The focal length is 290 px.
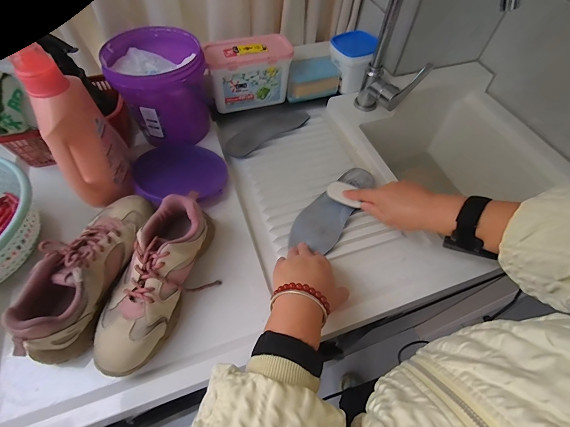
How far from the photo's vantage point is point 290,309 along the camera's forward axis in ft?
1.01

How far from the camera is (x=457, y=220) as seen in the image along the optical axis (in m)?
0.36

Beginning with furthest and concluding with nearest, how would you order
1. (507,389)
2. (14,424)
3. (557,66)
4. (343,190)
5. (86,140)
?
(557,66), (343,190), (86,140), (14,424), (507,389)

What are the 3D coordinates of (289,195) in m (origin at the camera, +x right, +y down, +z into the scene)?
(0.009, -0.035, 0.560)

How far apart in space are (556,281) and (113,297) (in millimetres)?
506

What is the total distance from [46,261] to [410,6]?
2.400 ft

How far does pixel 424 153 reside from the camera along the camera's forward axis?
833mm

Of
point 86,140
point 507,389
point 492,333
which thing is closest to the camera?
point 507,389

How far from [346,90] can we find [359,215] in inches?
14.33

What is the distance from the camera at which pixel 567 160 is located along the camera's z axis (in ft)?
1.97

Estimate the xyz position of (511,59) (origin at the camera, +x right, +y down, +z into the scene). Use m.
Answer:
(0.507, -0.345, 0.655)

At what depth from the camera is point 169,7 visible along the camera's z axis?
576mm

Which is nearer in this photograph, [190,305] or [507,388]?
[507,388]

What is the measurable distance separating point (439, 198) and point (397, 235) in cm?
11.6

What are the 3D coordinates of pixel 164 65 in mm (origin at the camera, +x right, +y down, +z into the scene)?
(-231, -283, 562)

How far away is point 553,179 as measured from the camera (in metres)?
0.59

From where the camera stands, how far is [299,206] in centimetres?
54.0

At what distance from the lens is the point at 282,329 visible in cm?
29.0

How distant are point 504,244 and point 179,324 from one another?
1.342 feet

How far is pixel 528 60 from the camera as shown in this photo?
629 mm

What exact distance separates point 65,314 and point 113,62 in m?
0.43

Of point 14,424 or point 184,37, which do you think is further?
point 184,37

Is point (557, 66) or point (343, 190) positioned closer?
point (343, 190)
